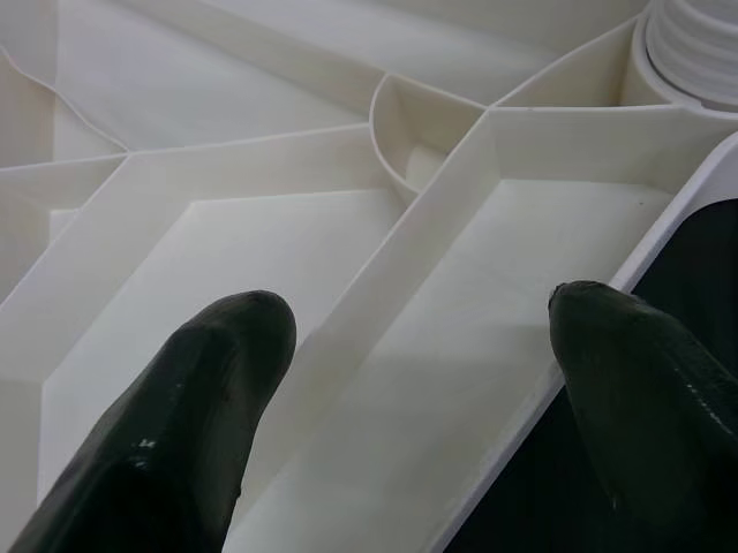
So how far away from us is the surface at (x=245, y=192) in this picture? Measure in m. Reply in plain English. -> I'd estimate 0.214 m.
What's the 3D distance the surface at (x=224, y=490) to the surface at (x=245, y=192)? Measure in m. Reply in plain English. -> 0.166 m
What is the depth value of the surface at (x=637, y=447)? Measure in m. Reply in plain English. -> The depth is 0.070 m.
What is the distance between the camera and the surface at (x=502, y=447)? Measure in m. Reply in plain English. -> I'd estimate 0.095 m.
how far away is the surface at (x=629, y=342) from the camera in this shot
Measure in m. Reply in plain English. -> It's roughly 0.072 m from the lens.
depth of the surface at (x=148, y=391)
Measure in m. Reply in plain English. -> It's roughly 0.062 m from the lens.
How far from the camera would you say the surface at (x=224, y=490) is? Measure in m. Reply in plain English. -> It's about 0.067 m away.
